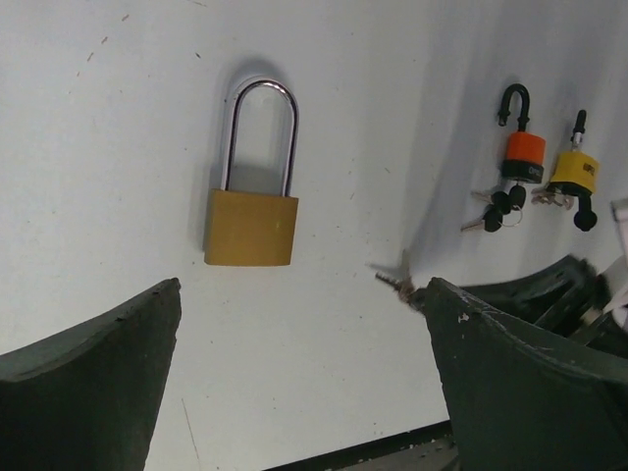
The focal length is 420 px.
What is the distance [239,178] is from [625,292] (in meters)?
0.250

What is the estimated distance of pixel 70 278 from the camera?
221 millimetres

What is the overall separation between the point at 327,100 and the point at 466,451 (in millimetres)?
229

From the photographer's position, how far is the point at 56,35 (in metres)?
0.195

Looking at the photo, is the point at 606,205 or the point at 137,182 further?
the point at 606,205

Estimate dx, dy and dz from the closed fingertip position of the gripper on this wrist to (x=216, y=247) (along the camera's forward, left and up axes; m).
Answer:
(0.099, 0.053, 0.012)

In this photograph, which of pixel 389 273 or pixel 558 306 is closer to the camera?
pixel 558 306

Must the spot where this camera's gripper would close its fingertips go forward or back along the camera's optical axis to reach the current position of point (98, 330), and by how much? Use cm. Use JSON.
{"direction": "back", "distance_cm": 5.4}

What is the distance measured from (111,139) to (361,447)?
0.330 metres

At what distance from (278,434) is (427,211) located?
21.6 cm

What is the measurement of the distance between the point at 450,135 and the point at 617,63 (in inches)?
11.03

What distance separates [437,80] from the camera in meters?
0.334

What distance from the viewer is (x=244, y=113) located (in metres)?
0.254

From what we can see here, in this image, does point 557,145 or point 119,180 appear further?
point 557,145

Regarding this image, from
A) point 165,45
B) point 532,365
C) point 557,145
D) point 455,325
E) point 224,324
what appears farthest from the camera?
point 557,145

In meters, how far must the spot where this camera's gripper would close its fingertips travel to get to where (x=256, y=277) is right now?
0.139

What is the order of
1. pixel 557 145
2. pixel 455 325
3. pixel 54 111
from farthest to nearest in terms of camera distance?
pixel 557 145, pixel 54 111, pixel 455 325

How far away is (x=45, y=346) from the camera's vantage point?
0.281ft

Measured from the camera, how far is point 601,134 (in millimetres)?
493

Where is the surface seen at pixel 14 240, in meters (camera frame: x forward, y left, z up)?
(0.203, 0.148, -0.003)

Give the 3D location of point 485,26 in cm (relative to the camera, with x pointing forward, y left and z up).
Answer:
(34.9, -14.1, 17.3)

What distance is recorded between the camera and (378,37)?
0.294 metres

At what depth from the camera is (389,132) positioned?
31.8cm

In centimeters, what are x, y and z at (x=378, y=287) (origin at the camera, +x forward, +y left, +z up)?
(34.8, -5.3, -4.3)

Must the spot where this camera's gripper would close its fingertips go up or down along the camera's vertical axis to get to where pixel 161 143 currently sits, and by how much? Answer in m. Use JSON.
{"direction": "up", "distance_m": 0.070}

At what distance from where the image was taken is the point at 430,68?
327 mm

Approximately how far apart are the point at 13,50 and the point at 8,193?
0.066 metres
